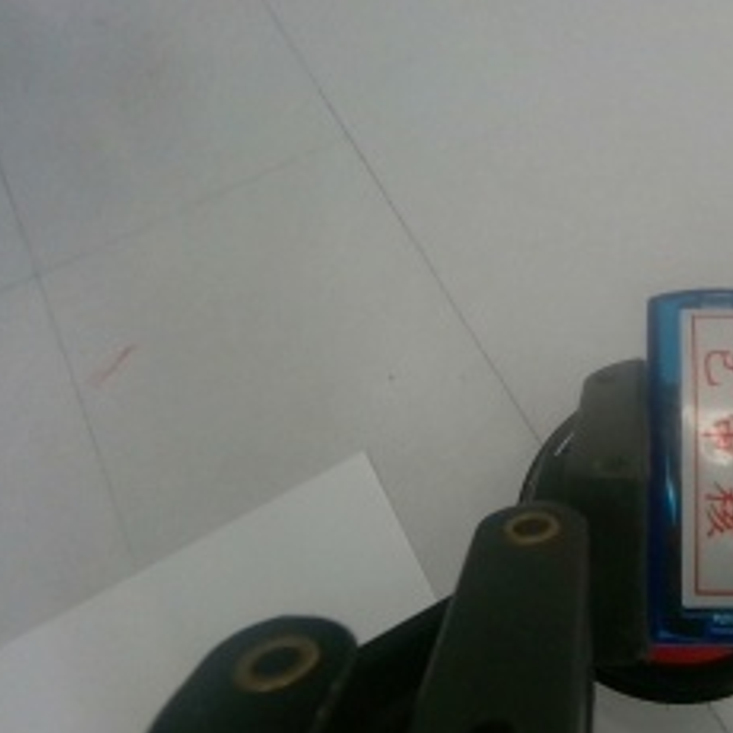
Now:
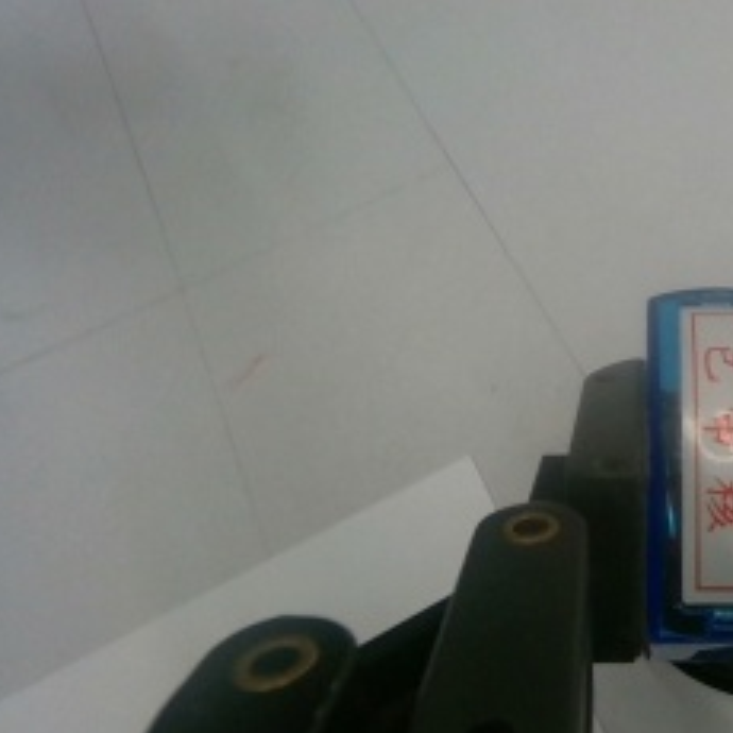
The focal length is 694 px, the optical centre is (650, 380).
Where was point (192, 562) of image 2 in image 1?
[46, 580]
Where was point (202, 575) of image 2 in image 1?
[58, 594]
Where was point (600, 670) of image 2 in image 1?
hidden
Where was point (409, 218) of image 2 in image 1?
[300, 194]
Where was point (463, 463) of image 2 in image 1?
[357, 460]
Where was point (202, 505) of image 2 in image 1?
[59, 515]
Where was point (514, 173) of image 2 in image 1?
[416, 145]
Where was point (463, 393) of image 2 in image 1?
[358, 384]
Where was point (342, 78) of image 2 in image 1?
[226, 41]
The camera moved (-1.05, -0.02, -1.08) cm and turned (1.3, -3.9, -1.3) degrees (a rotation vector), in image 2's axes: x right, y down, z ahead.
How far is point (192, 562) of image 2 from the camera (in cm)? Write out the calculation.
Same point in image 1: (46, 580)
Lens distortion: small
Without the rotation = (46, 580) rotated by (-1.3, 3.9, 1.3) degrees = (117, 573)
Disparity in x = 117 - 192 = -75 px
Pixels from centre = 117 - 650 = -533 px
Depth = (focal length * move right - pixels from centre * move ahead) / disparity = (694 * (-1.05) - (-533) * (-1.08)) / (-75) = (-728.7 - 575.64) / (-75) = -1304.34 / (-75) = 17.4 cm
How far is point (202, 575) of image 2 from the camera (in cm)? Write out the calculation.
Same point in image 1: (58, 594)
Lens distortion: small
Without the rotation = (58, 594) rotated by (-1.3, 3.9, 1.3) degrees = (127, 587)
Disparity in x = 127 - 202 = -75 px
Pixels from centre = 127 - 650 = -523 px
Depth = (focal length * move right - pixels from centre * move ahead) / disparity = (694 * (-1.05) - (-523) * (-1.08)) / (-75) = (-728.7 - 564.84) / (-75) = -1293.54 / (-75) = 17.2 cm
